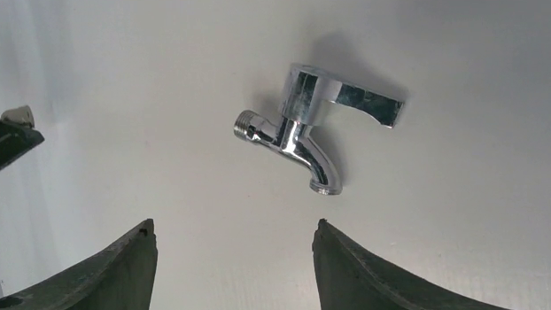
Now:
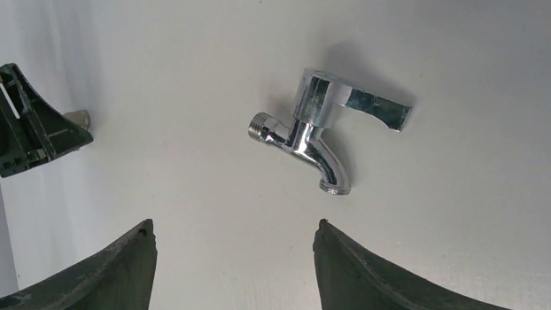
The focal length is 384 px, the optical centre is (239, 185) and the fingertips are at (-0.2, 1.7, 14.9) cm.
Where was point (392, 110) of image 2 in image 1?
[384, 105]
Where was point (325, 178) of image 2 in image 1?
[316, 178]
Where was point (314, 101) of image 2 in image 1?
[301, 98]
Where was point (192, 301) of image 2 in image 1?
[182, 305]
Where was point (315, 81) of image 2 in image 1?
[303, 76]
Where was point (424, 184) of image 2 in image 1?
[419, 182]
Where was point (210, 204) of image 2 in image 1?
[197, 205]
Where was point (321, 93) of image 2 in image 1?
[309, 89]
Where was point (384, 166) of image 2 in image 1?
[376, 164]
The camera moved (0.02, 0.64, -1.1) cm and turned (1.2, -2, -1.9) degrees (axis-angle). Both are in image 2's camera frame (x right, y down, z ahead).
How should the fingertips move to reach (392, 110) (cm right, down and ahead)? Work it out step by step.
In image 1: (384, 105)
Lens distortion: small
With the camera's turn undone = (384, 105) rotated by (-1.2, 2, 1.9) degrees = (401, 117)
Parallax in x = 401 - 392 = 9 px, too small to triangulate
Depth ≈ 21.0 cm
Right of the camera = (x - centre x) · depth / focal length = (392 - 239) · 21.0 / 384 = 8.4 cm
Down from the camera = (y - centre y) · depth / focal length = (110 - 185) · 21.0 / 384 = -4.1 cm
Offset = (right, down, depth) - fingertips = (8.4, -4.1, 21.0) - (-0.2, 1.7, 14.9) = (8.6, -5.8, 6.1) cm
Is that point where the fingertips would close? no
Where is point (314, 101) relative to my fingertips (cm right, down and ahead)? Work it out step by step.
In image 1: (301, 98)
Lens distortion: small
With the camera's turn undone = (301, 98) rotated by (-1.2, 2, 1.9) degrees = (317, 108)
Parallax in y = 108 - 101 = 7 px, too small to triangulate
Depth ≈ 22.6 cm
Right of the camera = (x - centre x) · depth / focal length = (314 - 239) · 22.6 / 384 = 4.4 cm
Down from the camera = (y - centre y) · depth / focal length = (101 - 185) · 22.6 / 384 = -4.9 cm
Offset = (right, down, depth) - fingertips = (4.4, -4.9, 22.6) - (-0.2, 1.7, 14.9) = (4.6, -6.6, 7.7) cm
Is that point where the fingertips would close? no
